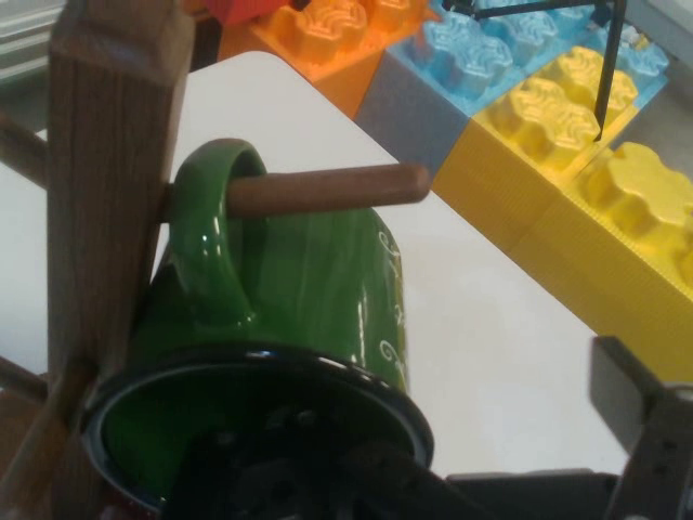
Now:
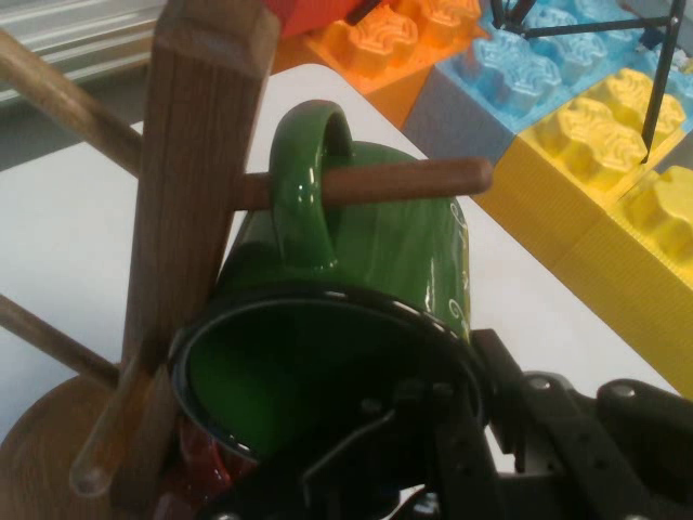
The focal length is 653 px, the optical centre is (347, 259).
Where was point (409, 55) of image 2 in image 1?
[359, 40]
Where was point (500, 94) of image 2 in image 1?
[453, 77]
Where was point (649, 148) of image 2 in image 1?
[602, 126]
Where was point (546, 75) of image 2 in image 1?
[497, 56]
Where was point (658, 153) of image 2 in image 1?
[612, 130]
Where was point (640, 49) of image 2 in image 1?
[591, 26]
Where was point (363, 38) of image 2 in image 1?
[310, 23]
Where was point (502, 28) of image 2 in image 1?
[452, 10]
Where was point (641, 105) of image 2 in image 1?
[593, 83]
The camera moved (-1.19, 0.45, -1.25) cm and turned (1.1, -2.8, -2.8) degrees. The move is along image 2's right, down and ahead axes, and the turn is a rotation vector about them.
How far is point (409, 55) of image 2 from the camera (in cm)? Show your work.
Match in image 1: (359, 40)
Lens distortion: small
Without the rotation = (359, 40) rotated by (-1.1, 2.8, 2.8) degrees = (401, 55)
Shift in x = 401 - 409 = -8 px, too small to triangulate
Estimated depth: about 85.3 cm
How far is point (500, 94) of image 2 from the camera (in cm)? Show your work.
Match in image 1: (453, 77)
Lens distortion: small
Without the rotation = (453, 77) rotated by (-1.1, 2.8, 2.8) degrees = (494, 95)
Shift in x = 494 - 500 = -6 px, too small to triangulate
Estimated depth: about 86.8 cm
